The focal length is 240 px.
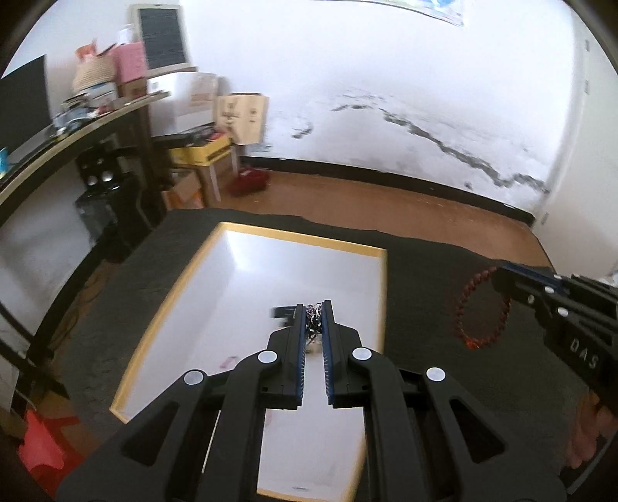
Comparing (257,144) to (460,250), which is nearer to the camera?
(460,250)

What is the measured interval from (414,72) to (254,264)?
144.9 centimetres

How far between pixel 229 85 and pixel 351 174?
1091 millimetres

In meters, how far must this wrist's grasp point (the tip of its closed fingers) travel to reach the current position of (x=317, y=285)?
0.27

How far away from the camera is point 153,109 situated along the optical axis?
89.0 centimetres

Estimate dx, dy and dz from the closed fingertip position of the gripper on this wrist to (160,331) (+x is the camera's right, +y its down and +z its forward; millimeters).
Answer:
(-177, 61, 98)

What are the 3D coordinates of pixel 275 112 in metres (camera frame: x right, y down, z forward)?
(-0.230, -0.927, 1.387)

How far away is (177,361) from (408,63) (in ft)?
5.42

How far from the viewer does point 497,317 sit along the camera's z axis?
1.126ft

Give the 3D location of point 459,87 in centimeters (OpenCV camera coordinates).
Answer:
(93.5, -101.0, 98.5)

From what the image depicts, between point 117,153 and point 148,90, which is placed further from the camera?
point 148,90

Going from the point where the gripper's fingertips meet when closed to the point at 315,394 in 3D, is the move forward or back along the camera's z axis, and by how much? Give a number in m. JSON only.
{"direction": "forward", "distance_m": 0.139}

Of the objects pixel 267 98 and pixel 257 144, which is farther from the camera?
pixel 257 144

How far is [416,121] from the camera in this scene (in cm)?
123.4

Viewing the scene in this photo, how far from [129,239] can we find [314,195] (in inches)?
42.92

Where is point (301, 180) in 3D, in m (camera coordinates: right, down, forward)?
(-0.058, -0.480, 1.591)

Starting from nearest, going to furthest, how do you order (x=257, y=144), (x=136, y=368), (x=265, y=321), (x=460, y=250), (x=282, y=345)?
(x=282, y=345)
(x=136, y=368)
(x=265, y=321)
(x=460, y=250)
(x=257, y=144)

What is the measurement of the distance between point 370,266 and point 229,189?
51.96 inches

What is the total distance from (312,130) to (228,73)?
74.3 cm

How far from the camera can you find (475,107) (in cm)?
103.0

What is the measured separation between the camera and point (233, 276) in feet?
1.33

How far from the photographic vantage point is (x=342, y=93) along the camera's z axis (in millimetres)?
1226

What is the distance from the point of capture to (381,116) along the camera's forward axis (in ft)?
4.18

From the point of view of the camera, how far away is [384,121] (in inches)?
50.83

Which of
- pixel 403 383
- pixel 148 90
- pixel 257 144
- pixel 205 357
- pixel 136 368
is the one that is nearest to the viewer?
pixel 403 383

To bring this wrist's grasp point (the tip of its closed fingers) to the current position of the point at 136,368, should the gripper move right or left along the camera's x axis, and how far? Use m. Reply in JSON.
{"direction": "left", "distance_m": 0.190}

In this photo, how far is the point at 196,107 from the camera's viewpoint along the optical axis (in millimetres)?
1057
